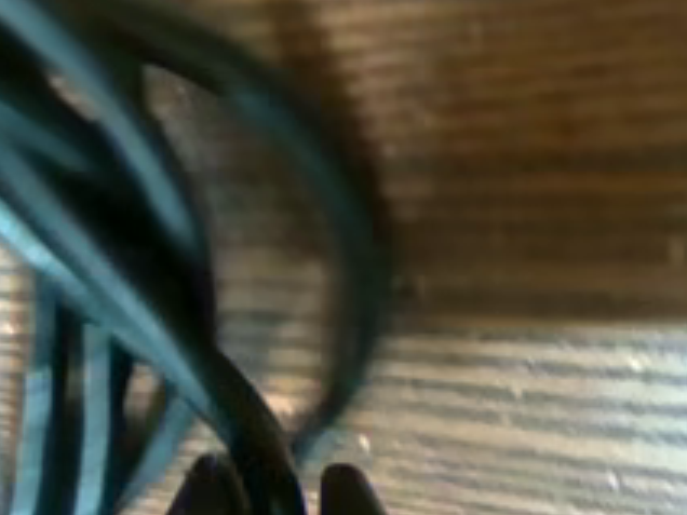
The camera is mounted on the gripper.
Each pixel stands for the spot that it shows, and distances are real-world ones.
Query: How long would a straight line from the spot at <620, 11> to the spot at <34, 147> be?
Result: 5.7 cm.
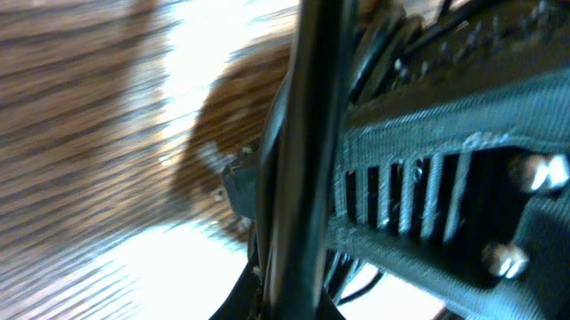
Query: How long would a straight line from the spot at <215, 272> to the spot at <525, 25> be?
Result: 11.6 cm.
